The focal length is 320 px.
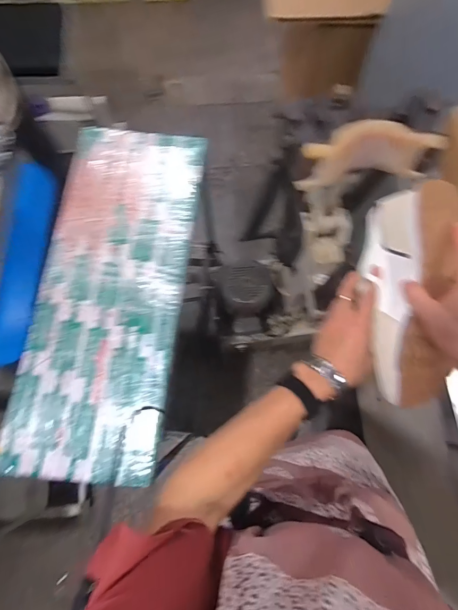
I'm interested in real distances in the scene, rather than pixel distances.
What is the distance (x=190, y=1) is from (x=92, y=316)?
2.252 m

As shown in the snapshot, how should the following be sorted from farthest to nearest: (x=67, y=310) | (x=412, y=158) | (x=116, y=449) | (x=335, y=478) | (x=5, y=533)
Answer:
1. (x=5, y=533)
2. (x=67, y=310)
3. (x=116, y=449)
4. (x=335, y=478)
5. (x=412, y=158)

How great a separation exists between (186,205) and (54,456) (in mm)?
618

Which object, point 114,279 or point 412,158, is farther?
point 114,279

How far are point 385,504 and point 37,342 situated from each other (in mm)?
750

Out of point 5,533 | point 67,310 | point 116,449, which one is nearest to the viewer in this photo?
point 116,449

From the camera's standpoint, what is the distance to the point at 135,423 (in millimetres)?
862

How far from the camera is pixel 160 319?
2.370 ft

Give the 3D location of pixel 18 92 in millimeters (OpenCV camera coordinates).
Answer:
(-547, -553, 861)

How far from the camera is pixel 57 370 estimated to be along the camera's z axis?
27.83 inches

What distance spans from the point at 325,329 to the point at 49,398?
1.926ft

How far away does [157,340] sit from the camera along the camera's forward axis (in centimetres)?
71.5

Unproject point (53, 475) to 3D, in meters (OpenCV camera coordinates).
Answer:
(-0.346, 0.339, 0.643)

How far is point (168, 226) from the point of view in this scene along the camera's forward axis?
0.781 m

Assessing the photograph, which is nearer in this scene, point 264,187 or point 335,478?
point 335,478

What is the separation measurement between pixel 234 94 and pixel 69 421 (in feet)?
7.469

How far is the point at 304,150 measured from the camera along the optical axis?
1.444 feet

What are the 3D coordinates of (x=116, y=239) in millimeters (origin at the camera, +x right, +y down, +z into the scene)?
(-271, -157, 782)

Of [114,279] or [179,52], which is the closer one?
[114,279]

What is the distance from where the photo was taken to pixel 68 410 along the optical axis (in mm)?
686

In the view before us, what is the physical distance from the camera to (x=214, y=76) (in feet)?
7.216

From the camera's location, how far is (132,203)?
2.679ft

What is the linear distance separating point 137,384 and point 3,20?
1252mm
